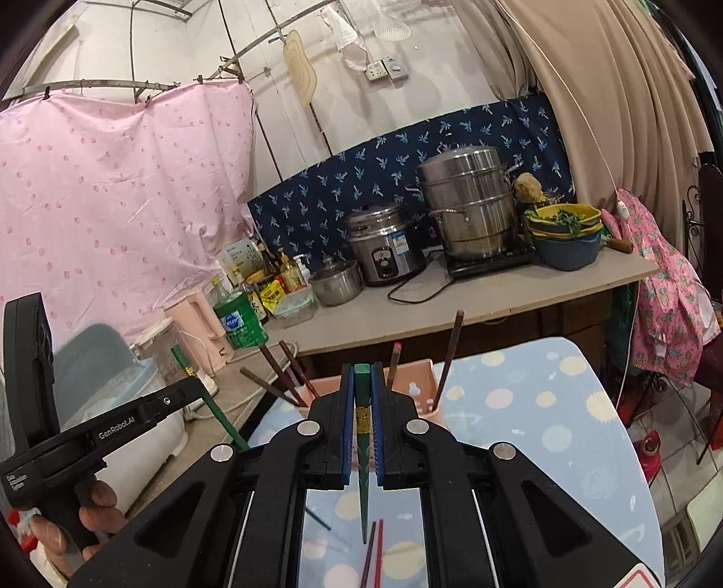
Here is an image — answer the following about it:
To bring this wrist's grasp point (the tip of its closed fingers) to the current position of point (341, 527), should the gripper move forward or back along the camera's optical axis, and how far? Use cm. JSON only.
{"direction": "forward", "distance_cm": 16.1}

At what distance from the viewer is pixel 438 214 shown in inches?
30.06

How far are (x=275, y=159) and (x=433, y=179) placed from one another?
2.853ft

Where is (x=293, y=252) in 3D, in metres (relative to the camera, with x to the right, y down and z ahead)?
(-0.340, -0.255, 1.333)

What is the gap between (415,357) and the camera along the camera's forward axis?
769 mm

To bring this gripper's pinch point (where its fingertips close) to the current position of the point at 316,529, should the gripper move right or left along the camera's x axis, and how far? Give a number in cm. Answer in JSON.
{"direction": "left", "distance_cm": 6.7}

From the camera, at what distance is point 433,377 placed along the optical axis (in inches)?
13.26

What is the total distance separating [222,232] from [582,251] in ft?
4.33

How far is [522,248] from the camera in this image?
29.01 inches

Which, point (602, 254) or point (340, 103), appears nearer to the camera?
point (602, 254)

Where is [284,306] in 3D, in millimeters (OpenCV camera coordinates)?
(-271, 10, 944)

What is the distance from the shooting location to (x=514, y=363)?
458mm

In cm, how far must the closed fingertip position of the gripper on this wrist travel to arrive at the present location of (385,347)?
60.7

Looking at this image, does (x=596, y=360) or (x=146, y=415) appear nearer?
(x=146, y=415)

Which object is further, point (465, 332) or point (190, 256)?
point (190, 256)

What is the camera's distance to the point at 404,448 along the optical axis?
7.3cm

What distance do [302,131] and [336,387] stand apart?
3.971 feet

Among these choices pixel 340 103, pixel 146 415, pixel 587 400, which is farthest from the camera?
pixel 340 103

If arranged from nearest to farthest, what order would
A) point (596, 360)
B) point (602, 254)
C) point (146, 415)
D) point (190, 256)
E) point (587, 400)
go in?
point (146, 415) → point (587, 400) → point (602, 254) → point (596, 360) → point (190, 256)

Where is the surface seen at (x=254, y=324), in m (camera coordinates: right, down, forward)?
(-0.351, 0.067, 0.857)

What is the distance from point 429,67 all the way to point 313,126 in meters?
0.61

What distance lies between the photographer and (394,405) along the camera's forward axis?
0.302ft

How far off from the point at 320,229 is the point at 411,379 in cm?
101.7

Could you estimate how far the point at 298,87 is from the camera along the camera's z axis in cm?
86.4

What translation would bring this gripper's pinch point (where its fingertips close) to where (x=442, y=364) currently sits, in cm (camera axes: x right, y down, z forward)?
(16.0, 8.6, 42.0)

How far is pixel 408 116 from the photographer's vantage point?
100.4 cm

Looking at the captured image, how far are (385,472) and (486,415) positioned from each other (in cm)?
39.3
